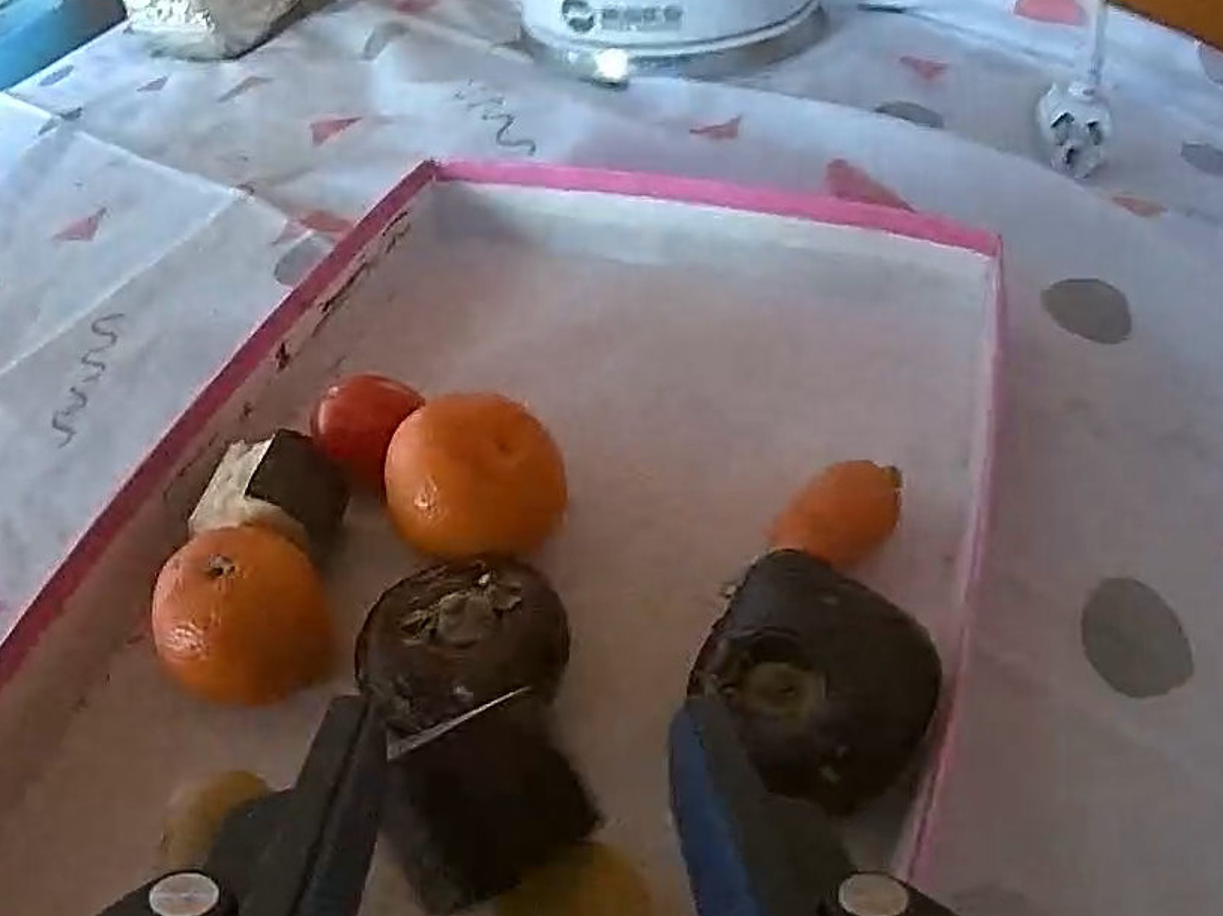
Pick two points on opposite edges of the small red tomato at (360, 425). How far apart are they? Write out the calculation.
Actual span ≈ 2.4 cm
Edges: (340, 466), (384, 377)
Apparent span = √((384 - 340)² + (466 - 377)²) = 99 px
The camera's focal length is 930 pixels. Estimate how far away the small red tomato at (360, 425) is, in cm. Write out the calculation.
Distance from the camera = focal length · actual span / apparent span = 930 · 2.4 / 99 = 22.5 cm
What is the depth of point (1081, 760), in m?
0.159
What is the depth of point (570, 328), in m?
0.266
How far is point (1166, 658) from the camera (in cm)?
16.8
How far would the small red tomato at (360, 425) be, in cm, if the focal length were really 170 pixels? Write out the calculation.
Distance from the camera = focal length · actual span / apparent span = 170 · 2.4 / 99 = 4.1 cm
